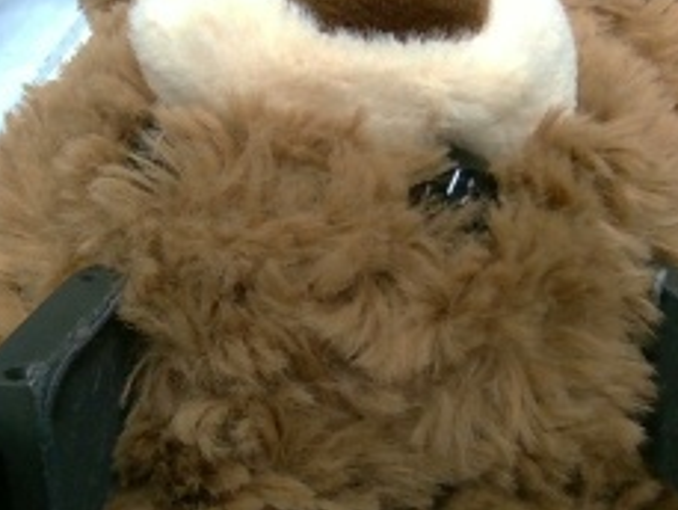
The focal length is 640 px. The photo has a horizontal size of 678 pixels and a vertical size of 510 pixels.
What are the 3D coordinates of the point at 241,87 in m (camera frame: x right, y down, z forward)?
(-0.012, -0.020, 0.078)

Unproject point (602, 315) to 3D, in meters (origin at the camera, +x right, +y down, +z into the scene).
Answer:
(0.032, 0.007, 0.079)

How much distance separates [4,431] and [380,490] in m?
0.040

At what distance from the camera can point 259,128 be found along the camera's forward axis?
3.02 inches

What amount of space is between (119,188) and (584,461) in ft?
0.214

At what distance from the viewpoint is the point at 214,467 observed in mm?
74

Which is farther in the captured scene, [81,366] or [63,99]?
[63,99]

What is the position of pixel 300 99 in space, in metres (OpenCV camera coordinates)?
(-0.005, -0.019, 0.077)

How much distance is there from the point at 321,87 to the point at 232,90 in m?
0.011

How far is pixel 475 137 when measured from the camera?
0.079m

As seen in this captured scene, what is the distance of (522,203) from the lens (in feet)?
0.261

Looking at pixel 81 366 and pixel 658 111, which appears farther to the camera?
pixel 658 111

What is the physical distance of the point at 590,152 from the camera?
0.082 m

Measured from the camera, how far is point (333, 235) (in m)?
0.075

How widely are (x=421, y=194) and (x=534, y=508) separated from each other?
39 millimetres

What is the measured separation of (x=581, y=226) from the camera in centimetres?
8.1

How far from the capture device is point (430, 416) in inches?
2.92

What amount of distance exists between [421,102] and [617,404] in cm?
4.3

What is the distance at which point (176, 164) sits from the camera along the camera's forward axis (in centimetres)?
7.8
